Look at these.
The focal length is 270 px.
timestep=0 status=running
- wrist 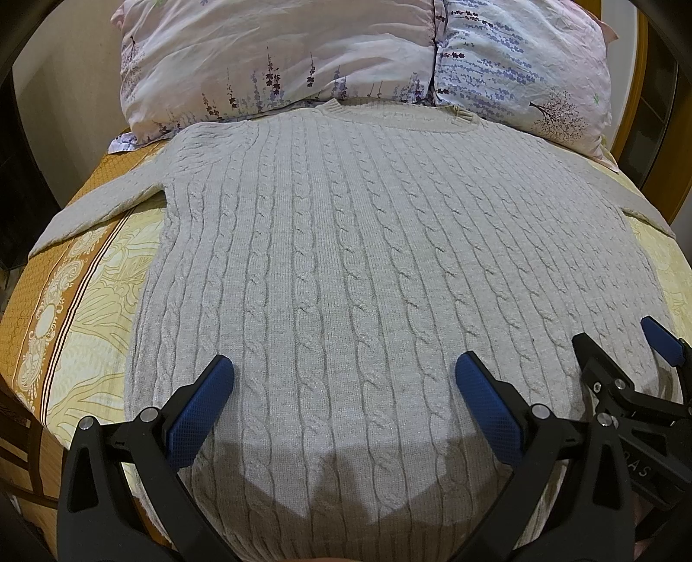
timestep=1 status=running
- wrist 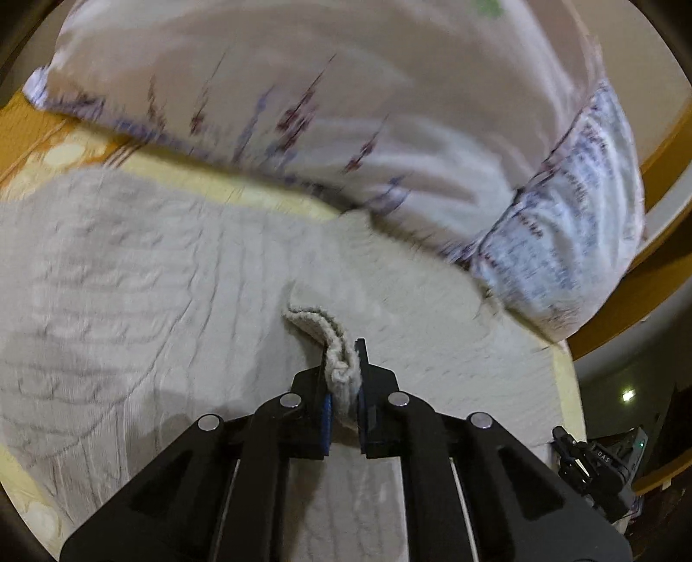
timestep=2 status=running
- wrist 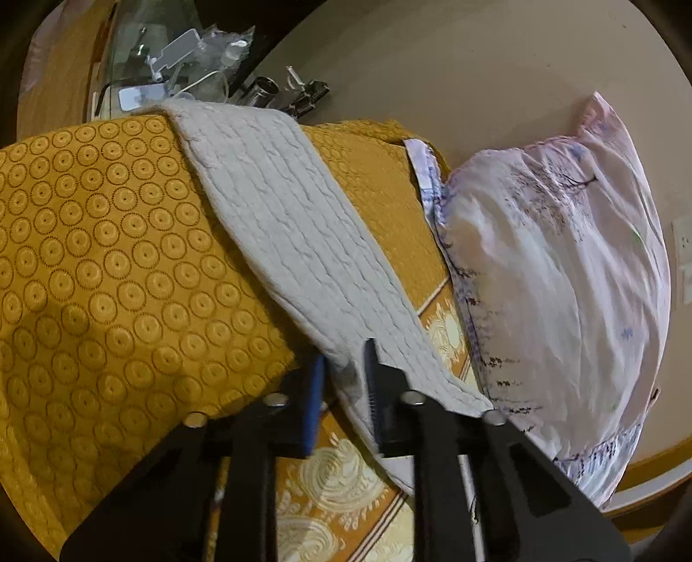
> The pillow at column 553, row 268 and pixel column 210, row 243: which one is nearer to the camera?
Pixel column 210, row 243.
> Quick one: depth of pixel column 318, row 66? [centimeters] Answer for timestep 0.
28.4 centimetres.
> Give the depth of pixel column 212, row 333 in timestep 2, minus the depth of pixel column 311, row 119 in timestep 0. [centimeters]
-19.4 centimetres.
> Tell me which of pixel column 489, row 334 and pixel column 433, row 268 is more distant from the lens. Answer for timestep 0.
Pixel column 433, row 268.
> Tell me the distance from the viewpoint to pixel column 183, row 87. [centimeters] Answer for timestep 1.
11.2 centimetres.
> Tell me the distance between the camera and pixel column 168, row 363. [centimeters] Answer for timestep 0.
10.9 centimetres.
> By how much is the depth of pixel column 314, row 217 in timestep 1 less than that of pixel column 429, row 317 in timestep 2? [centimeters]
4.2 centimetres.
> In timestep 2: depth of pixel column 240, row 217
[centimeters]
10.5 centimetres.
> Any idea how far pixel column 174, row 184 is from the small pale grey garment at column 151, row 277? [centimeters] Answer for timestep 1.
8.7 centimetres.
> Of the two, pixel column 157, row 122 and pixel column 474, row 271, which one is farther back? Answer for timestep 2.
Pixel column 474, row 271.
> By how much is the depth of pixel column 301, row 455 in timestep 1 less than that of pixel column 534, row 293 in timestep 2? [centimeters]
18.4 centimetres.
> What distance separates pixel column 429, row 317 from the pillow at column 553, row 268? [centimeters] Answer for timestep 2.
17.0 centimetres.
